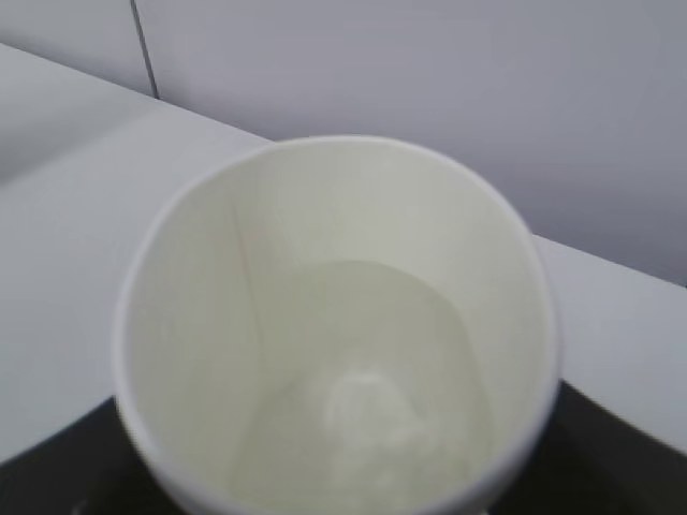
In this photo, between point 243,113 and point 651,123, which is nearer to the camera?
point 651,123

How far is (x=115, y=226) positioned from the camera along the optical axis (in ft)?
0.996

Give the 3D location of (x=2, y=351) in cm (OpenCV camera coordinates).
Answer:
(-15.3, 5.0, 23.6)

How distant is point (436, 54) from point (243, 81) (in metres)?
0.157

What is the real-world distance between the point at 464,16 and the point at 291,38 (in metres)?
0.118

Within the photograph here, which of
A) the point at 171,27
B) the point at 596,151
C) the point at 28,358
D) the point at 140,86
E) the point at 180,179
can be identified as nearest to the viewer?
the point at 28,358

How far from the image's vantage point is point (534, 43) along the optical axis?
0.847ft

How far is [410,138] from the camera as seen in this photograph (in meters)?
0.331

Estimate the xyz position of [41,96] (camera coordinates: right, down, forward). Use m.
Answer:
(-0.254, -0.119, 0.444)

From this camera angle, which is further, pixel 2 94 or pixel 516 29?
pixel 2 94

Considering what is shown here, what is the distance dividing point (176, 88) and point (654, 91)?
1.116ft

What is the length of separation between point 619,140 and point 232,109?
0.272 meters

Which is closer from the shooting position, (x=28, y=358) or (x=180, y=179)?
(x=28, y=358)

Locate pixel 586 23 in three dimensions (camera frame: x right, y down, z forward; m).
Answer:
(0.109, -0.098, 0.241)

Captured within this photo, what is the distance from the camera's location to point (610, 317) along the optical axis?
0.776 ft

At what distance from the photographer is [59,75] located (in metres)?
0.476

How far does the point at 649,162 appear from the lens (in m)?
0.259

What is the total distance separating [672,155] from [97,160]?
0.342 m

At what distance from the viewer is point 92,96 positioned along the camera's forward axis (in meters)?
0.440

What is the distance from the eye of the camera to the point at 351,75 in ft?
1.080

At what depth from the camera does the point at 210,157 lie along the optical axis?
35.9 centimetres

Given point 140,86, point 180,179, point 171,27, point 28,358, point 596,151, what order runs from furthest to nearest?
1. point 140,86
2. point 171,27
3. point 180,179
4. point 596,151
5. point 28,358

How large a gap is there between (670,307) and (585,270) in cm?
3.8
